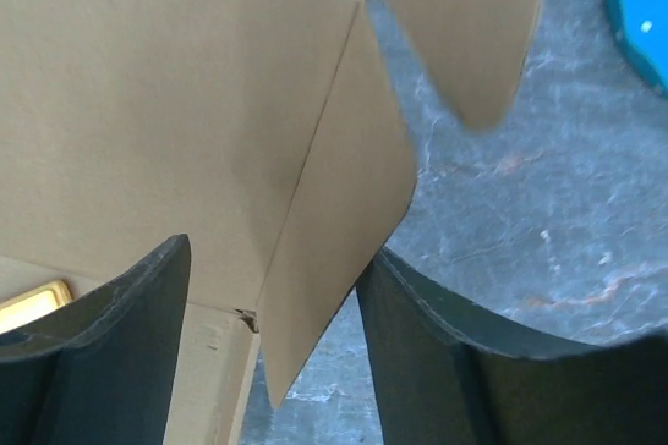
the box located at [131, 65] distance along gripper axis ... 53 millimeters
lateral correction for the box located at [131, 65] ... left
